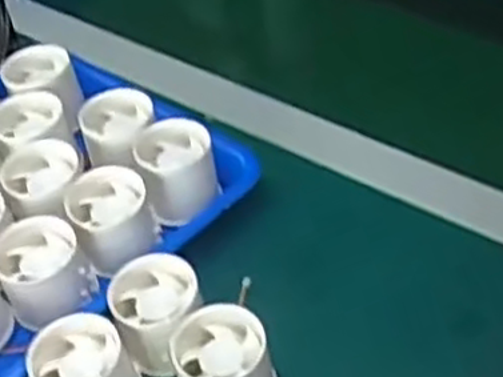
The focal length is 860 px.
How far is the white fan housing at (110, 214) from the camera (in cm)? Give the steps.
Endpoints: (88, 170), (139, 256)
Real size ≈ 6.5 cm
Size in pixels = √((139 − 88)² + (256 − 170)²) = 100 px
Depth = focal length × real size ÷ size in pixels = 860 × 6.5 ÷ 100 = 55.9 cm
